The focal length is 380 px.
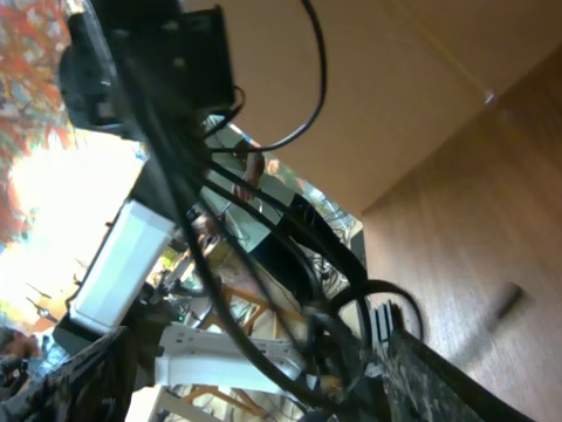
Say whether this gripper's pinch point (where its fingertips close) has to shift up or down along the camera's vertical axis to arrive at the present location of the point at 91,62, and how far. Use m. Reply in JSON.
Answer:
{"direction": "up", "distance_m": 0.133}

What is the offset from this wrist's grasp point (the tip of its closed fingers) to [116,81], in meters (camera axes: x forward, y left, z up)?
(0.104, 0.084, 0.104)

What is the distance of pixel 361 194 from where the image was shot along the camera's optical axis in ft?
3.175

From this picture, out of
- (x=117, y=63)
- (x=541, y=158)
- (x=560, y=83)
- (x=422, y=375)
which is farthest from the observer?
(x=560, y=83)

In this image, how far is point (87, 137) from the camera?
97.50 inches

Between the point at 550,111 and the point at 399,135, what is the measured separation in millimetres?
283

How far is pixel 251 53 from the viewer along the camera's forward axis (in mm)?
803

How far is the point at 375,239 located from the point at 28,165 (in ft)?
8.834

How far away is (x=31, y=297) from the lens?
10.732 ft

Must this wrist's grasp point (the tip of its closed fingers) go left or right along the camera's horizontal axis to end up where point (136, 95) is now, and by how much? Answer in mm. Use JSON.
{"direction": "left", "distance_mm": 75}

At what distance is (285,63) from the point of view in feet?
2.654

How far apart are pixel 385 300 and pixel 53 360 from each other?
0.543 metres

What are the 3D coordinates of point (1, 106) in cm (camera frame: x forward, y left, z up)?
(239.4, 184.1, 69.1)

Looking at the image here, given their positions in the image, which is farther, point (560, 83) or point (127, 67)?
point (560, 83)

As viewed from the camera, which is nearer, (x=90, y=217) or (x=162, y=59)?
(x=162, y=59)

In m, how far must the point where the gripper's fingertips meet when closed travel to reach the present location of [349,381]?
0.412

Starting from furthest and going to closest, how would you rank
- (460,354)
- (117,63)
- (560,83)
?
(560,83)
(460,354)
(117,63)

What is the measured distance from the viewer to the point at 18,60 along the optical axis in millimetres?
2240

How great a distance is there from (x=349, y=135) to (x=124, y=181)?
2.163 m

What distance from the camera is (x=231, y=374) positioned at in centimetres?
45.6

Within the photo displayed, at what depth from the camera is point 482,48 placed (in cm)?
75.5

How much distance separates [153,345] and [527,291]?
18.69 inches

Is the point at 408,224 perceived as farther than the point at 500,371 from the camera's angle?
Yes

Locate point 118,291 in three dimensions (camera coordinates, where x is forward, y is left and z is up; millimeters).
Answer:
(401, 175, -87)

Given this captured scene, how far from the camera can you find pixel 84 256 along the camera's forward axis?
9.865 ft

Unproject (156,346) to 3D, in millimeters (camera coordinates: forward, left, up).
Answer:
(445, 149, -161)

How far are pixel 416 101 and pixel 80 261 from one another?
302.3 cm
